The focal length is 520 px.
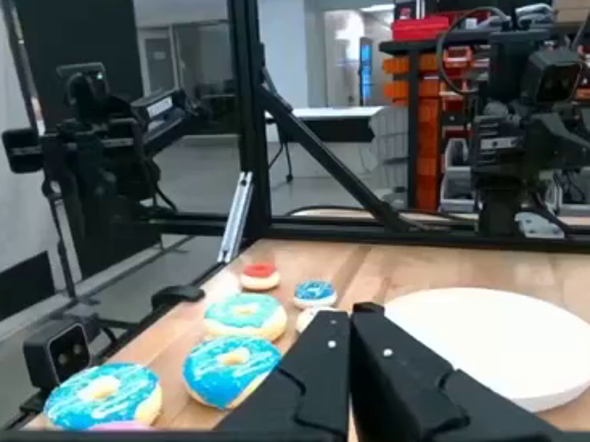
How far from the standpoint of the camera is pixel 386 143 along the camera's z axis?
281.7cm

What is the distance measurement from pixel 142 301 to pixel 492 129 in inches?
96.73

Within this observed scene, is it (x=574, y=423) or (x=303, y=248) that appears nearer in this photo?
(x=574, y=423)

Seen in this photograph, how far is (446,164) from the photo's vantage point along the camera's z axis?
2.50 metres

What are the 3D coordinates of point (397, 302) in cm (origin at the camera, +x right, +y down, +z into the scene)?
(10.4, 8.3, 52.3)

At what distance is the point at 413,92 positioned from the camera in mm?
2555

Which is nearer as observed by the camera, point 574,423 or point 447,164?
point 574,423

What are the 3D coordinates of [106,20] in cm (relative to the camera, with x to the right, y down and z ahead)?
(-107.0, -114.2, 297.1)

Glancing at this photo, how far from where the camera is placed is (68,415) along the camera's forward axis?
1.201 feet

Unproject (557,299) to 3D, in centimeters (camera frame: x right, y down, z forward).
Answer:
(28.9, 8.7, 56.7)

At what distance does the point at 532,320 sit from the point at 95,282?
2.81 metres

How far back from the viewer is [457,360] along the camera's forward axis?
443 mm

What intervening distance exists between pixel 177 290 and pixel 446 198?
2.12 meters

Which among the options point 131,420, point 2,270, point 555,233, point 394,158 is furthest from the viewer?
point 394,158

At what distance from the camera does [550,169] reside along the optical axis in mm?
522

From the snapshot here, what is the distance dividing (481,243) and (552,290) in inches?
6.14

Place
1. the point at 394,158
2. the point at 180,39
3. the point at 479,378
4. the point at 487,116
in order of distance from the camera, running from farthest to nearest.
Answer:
1. the point at 180,39
2. the point at 394,158
3. the point at 487,116
4. the point at 479,378

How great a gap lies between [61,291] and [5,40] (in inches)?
49.45

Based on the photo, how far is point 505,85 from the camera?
0.61m

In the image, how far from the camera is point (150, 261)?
129.04 inches

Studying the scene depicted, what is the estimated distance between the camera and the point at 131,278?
304.2 cm

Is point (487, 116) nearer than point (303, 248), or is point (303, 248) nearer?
point (487, 116)

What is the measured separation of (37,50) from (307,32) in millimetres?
2801
